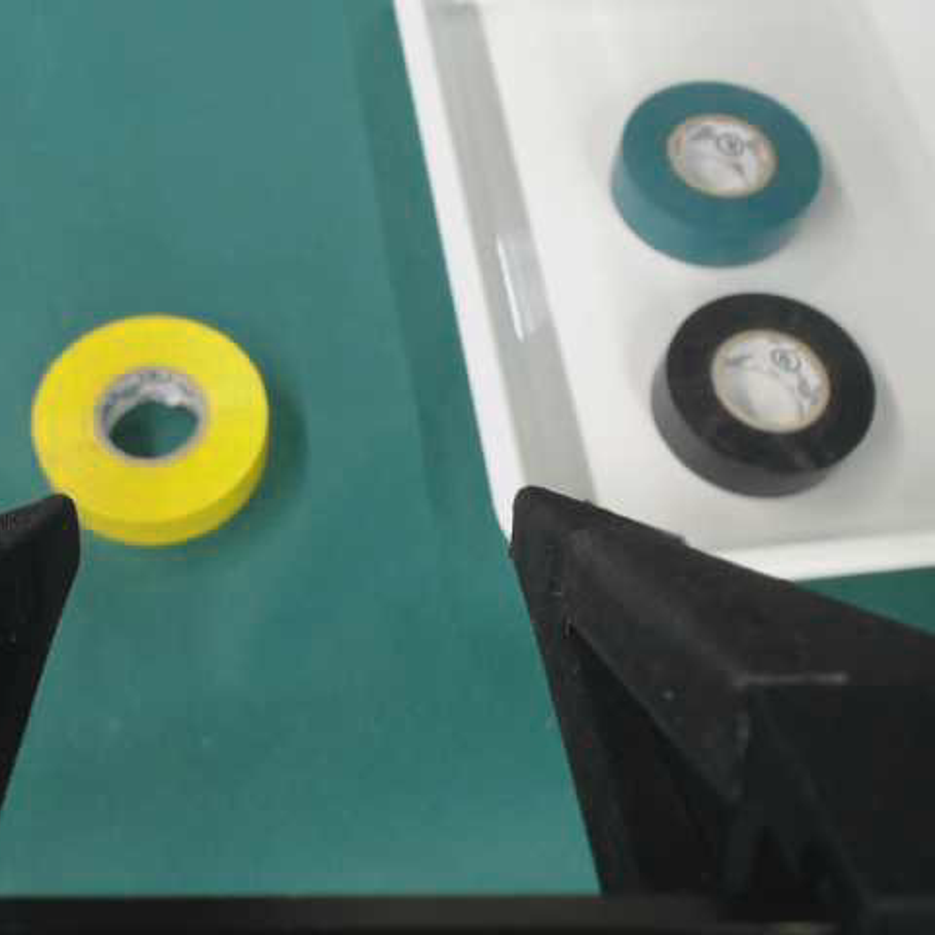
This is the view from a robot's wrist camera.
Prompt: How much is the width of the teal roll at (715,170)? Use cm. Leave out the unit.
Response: 6.6

